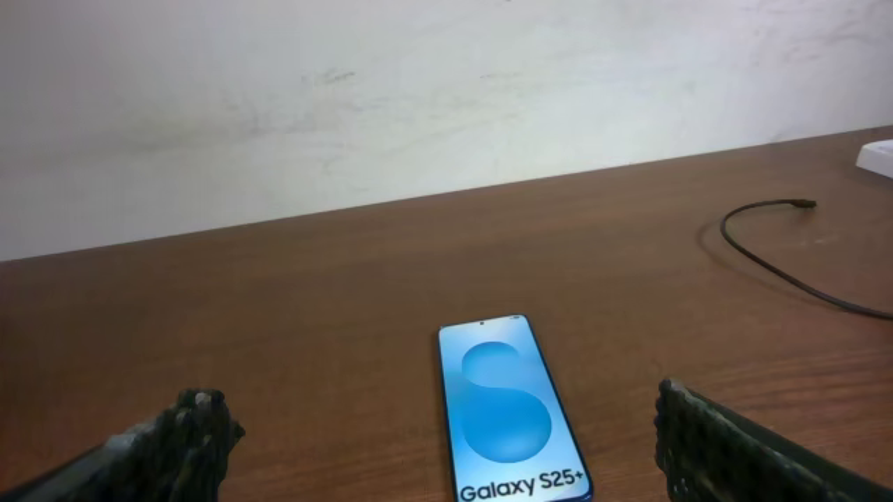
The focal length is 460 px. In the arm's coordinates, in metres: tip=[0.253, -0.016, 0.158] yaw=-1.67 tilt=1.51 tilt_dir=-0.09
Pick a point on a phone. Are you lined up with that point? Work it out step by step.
Phone: pixel (516, 458)
Going straight down, the gripper lands: below the image
Gap right in the image: about 0.024 m
Gap up in the image: about 0.107 m
Image right, in the arm's axes = (cos(yaw), sin(yaw)) = (cos(-1.67), sin(-1.67)) = (-0.099, -0.995)
Image up, in the arm's axes = (-sin(yaw), cos(yaw)) = (0.995, -0.099)
Move = gap right * image right + gap up * image up = 0.024 * (-0.099, -0.995) + 0.107 * (0.995, -0.099) = (0.104, -0.034) m
New position = tip + move = (0.253, -0.016) + (0.104, -0.034) = (0.357, -0.050) m
Distance to move = sqrt(0.104^2 + (-0.034)^2) = 0.109 m
Lined up (within 0.02 m)? 0.109 >= 0.02, so no
